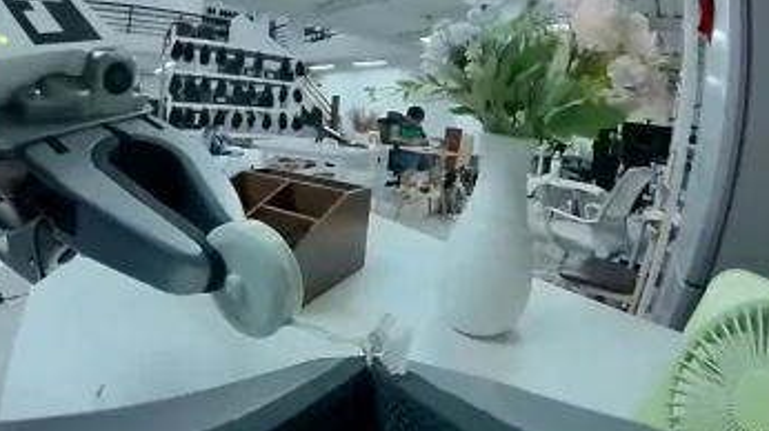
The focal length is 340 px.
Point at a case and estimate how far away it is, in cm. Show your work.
Position in the image: (252, 276)
Opposite edges: (250, 221), (263, 336)
Size in the image = sqrt((263 - 250)**2 + (336 - 221)**2) = 116 px
Real size ~ 4.7 cm
Distance from the camera = focal length * real size / size in the image = 340 * 4.7 / 116 = 13.8 cm
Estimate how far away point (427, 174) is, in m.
3.592
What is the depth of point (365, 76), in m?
4.617
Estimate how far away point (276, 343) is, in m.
0.291
